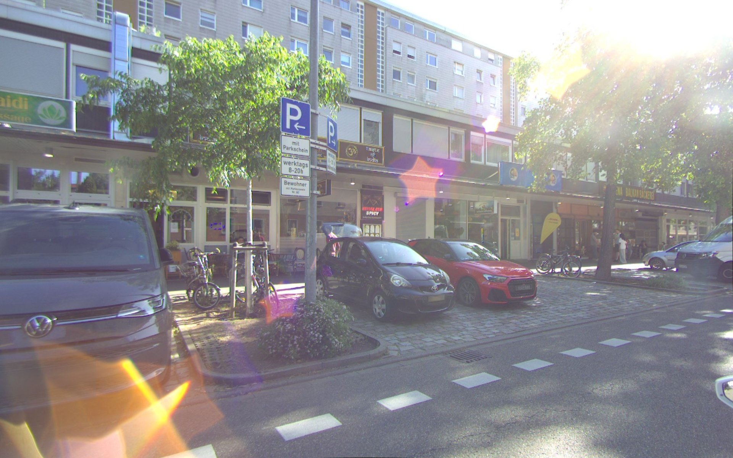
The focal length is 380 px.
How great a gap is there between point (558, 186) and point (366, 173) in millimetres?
15152

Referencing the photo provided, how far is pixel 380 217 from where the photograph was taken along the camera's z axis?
52.4ft

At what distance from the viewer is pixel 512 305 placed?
8191 millimetres

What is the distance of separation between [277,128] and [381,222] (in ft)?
38.4

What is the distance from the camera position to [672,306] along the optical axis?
27.5 ft

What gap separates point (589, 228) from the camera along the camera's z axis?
2431cm

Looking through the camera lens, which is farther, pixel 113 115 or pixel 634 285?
pixel 634 285

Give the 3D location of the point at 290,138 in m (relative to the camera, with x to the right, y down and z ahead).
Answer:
(-0.98, -1.11, 4.64)

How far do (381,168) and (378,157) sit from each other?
2480mm

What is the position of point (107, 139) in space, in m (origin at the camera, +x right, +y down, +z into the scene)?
(-6.41, -2.18, 9.22)

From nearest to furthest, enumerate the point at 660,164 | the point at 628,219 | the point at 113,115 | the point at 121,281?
the point at 121,281
the point at 113,115
the point at 660,164
the point at 628,219

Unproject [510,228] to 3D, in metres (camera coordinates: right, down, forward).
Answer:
(8.20, -0.20, 21.80)

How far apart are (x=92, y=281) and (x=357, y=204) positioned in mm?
12414

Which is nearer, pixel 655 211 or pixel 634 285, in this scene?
pixel 634 285

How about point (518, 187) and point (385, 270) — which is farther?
point (518, 187)

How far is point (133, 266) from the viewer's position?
12.6 feet

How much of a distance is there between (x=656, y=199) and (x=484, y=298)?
30.2 metres

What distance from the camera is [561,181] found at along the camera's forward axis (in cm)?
2317

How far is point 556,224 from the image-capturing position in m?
24.0

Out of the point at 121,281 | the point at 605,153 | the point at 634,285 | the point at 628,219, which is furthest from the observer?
the point at 628,219

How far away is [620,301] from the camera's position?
8.95m

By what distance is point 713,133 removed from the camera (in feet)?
49.9

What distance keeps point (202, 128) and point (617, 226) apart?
28.0 metres
